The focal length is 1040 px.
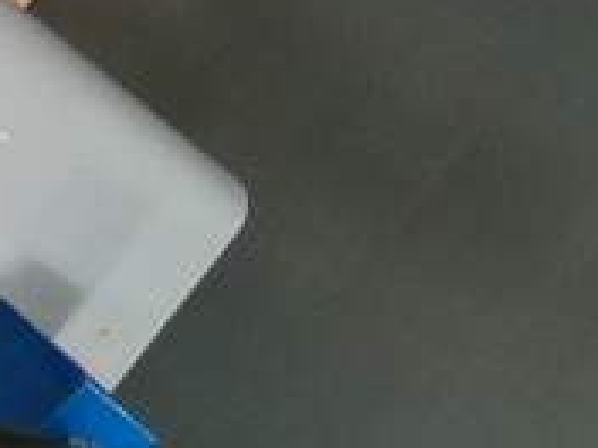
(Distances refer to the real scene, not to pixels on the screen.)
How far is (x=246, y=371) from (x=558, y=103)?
0.678 ft

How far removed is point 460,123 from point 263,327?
0.144 m

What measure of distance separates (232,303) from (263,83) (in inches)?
4.73

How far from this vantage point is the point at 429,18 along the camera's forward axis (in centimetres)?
54.7

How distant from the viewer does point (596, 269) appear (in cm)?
49.0

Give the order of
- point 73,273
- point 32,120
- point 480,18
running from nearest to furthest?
point 32,120, point 73,273, point 480,18

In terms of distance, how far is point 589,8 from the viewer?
525 millimetres

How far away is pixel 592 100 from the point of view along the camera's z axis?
512 millimetres

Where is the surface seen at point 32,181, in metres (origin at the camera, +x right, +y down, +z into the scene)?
(-0.065, -0.010, 0.259)

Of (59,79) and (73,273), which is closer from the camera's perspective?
(59,79)

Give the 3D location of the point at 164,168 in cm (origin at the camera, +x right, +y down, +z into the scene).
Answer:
(-3.9, -1.6, 30.8)

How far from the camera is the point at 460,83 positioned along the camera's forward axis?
53.3 centimetres

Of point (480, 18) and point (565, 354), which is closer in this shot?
point (565, 354)

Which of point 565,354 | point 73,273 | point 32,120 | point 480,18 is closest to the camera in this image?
point 32,120

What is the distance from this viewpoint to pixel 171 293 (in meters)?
0.360

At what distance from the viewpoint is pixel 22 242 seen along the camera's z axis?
10.64 inches

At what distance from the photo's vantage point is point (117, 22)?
59.3cm

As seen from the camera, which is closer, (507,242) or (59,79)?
(59,79)

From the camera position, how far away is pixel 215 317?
0.535 meters

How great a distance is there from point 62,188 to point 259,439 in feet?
0.888

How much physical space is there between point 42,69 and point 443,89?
324 millimetres

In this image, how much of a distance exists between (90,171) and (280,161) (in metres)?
0.274

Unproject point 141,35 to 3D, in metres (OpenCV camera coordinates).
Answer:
(-0.087, -0.104, 0.587)
